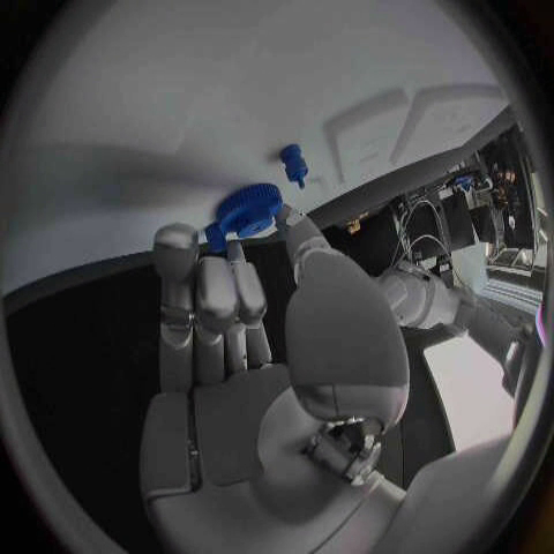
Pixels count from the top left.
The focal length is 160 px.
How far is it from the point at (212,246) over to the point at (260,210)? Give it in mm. Roughly 55 millimetres in a straight line.
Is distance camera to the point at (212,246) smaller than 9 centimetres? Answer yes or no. no
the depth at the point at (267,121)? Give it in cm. Its depth is about 5.8 centimetres.
